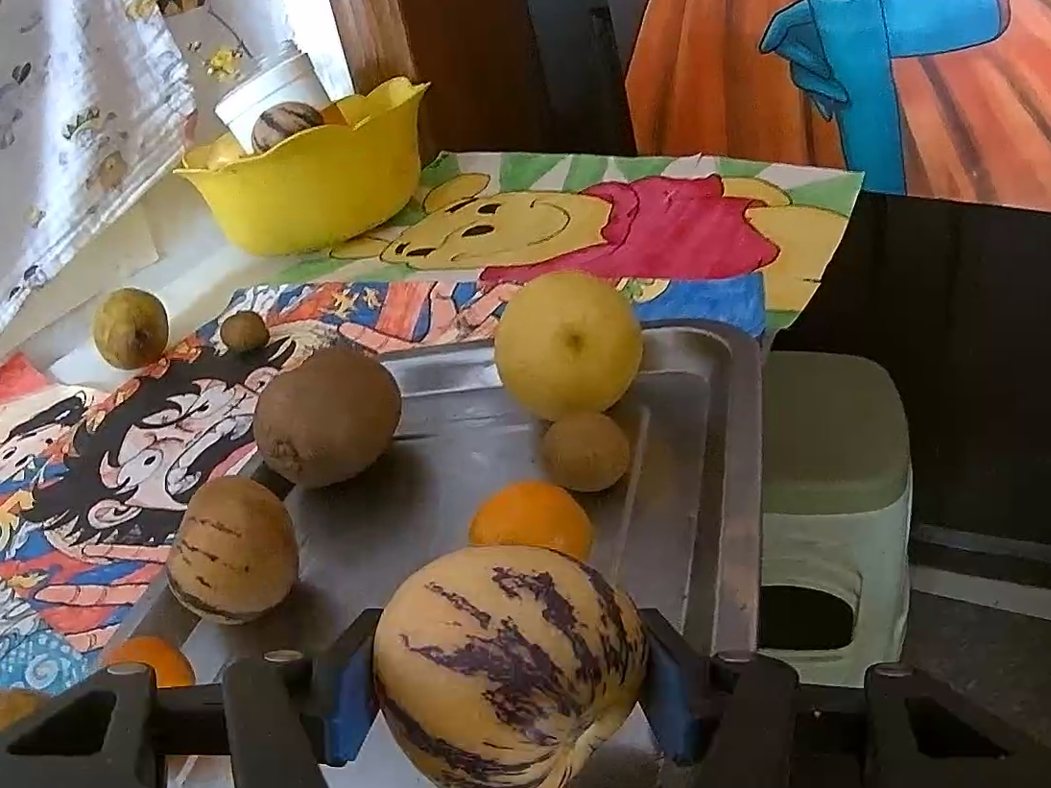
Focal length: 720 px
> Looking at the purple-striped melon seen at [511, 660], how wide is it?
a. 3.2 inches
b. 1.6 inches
b.
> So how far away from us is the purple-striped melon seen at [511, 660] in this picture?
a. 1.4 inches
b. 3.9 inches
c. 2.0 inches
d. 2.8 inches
b.
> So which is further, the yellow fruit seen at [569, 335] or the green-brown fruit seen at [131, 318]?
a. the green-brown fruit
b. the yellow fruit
a.
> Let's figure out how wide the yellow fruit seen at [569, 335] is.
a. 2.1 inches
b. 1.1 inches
a.
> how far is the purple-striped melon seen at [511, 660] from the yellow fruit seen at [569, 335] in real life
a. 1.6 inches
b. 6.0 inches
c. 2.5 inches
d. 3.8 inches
b.
